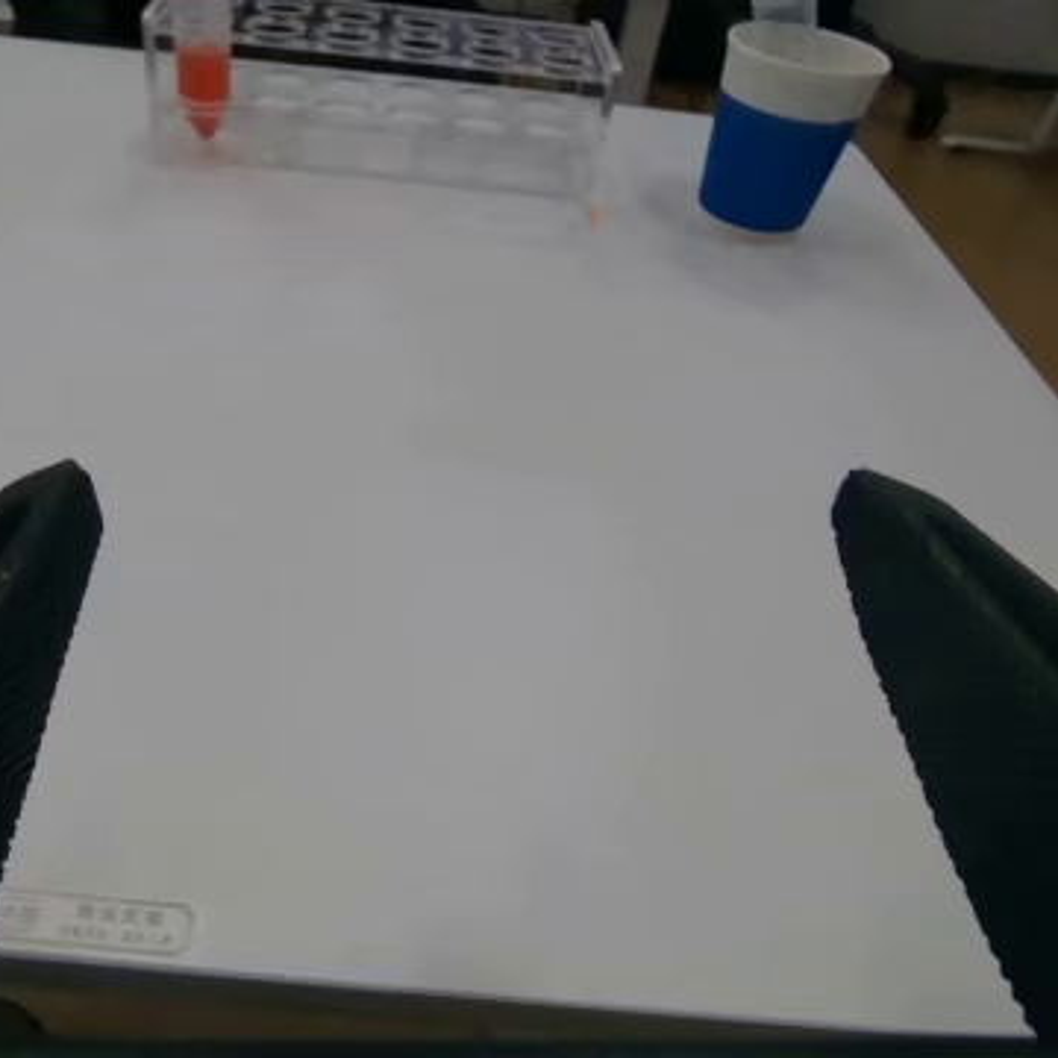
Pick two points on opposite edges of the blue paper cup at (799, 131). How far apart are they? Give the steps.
Actual size ~ 6.5 cm
Opposite edges: (714, 115), (846, 141)
Apparent size = sqrt((846 - 714)**2 + (141 - 115)**2) = 135 px
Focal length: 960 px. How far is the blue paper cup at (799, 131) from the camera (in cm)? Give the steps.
Distance from the camera = focal length * actual size / apparent size = 960 * 6.5 / 135 = 46.2 cm
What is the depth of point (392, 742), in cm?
26.1
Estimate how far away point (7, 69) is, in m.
0.579
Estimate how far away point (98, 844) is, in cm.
23.2
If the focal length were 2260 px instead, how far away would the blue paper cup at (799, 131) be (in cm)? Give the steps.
Distance from the camera = focal length * actual size / apparent size = 2260 * 6.5 / 135 = 108.8 cm
